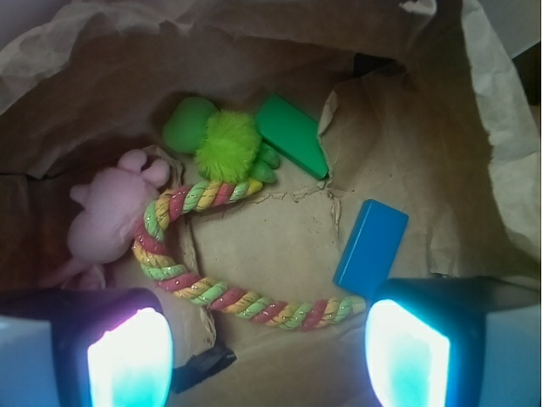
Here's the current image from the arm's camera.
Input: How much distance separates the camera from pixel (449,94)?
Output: About 140mm.
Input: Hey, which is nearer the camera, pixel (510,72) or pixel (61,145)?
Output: That would be pixel (510,72).
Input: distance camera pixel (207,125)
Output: The camera is 175mm from pixel (207,125).
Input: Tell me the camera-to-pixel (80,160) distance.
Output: The camera is 200mm from pixel (80,160).
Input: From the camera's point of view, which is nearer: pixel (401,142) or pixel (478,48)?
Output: The nearer one is pixel (478,48).
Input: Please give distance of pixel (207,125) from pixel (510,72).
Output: Just about 149mm.
